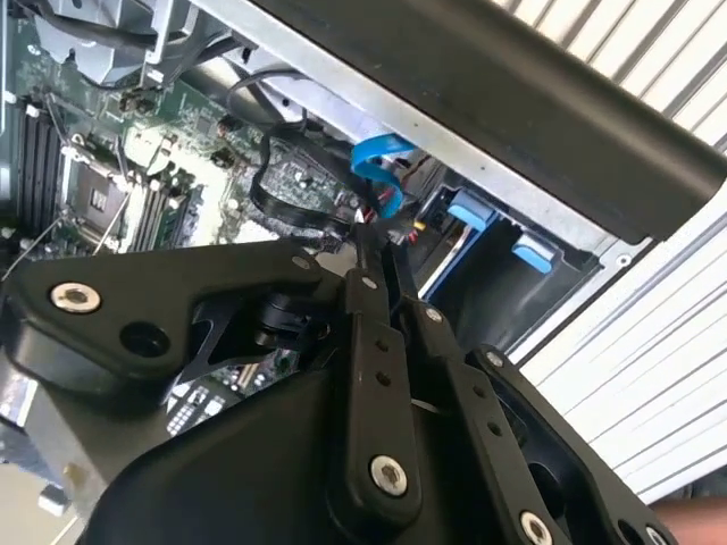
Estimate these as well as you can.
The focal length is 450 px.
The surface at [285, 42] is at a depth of 6.2 inches.
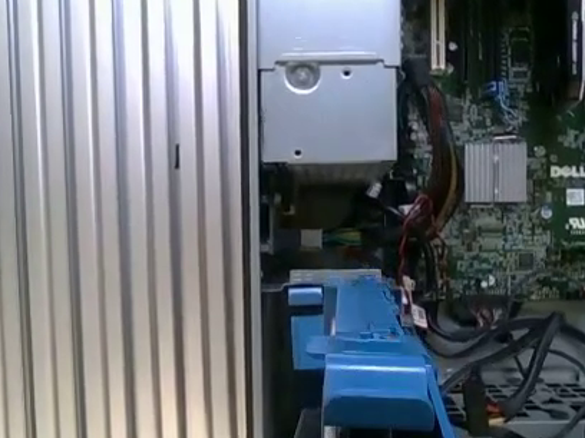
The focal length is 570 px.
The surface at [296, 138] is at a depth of 10.4 inches.
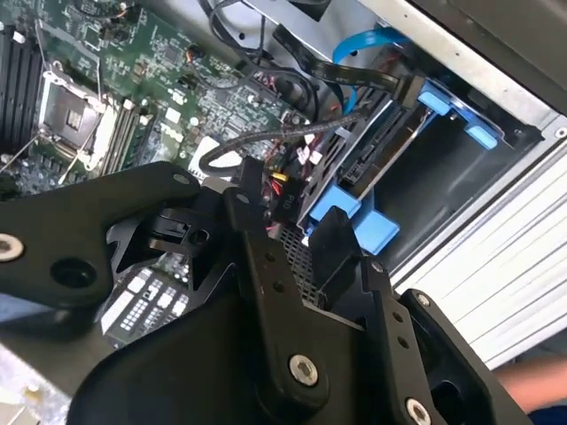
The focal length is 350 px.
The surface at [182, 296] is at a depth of 18.1 inches.
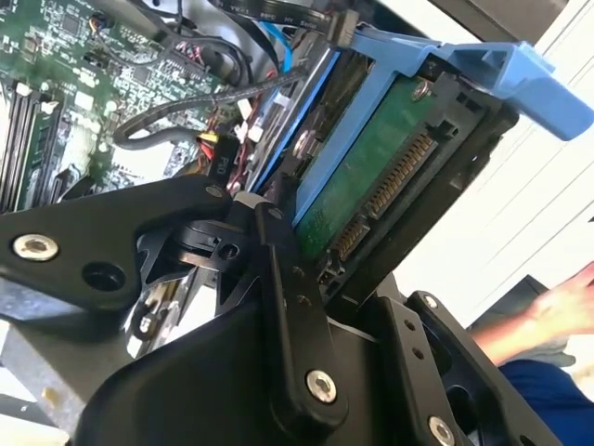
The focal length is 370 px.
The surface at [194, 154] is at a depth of 13.2 inches.
